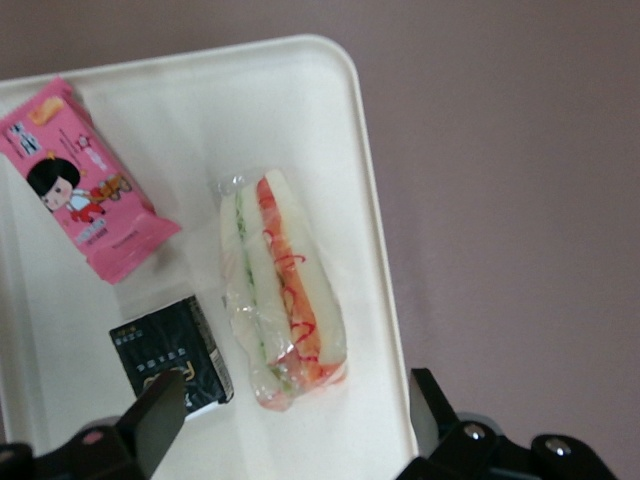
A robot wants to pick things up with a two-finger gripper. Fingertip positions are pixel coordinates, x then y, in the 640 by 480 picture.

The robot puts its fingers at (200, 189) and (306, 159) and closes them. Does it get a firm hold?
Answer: No

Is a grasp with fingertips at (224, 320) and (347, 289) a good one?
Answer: Yes

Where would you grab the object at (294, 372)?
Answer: [[214, 303], [340, 261]]

